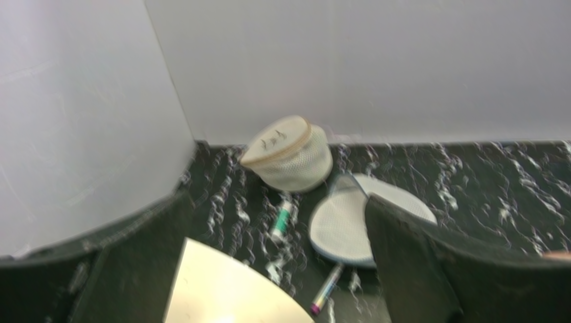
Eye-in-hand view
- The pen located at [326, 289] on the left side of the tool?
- No
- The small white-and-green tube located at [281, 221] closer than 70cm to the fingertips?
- Yes
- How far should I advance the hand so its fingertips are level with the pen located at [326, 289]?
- Around 5.1cm
